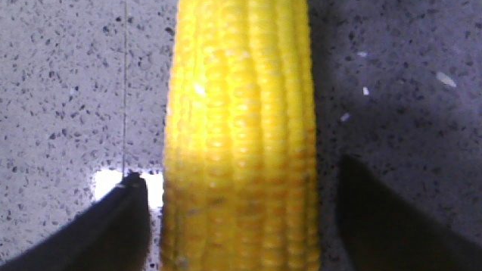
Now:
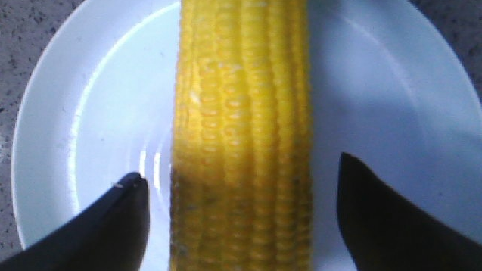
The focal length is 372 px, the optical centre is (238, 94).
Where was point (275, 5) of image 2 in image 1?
moved
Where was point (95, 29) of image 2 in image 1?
out of view
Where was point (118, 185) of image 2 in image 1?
on the gripper
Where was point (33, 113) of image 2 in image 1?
out of view
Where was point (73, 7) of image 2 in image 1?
out of view
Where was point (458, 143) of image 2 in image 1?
out of view
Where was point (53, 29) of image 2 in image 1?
out of view
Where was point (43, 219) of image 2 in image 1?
out of view
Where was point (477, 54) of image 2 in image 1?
out of view
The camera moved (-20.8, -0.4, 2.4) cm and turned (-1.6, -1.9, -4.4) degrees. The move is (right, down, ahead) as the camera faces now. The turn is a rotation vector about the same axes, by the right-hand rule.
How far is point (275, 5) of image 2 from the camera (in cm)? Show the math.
Match in image 1: it moved, so can't triangulate
Depth by eye ≈ 11.1 cm
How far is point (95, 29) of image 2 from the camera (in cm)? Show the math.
Match in image 1: out of view, so can't triangulate
Depth by eye ≈ 15.5 cm
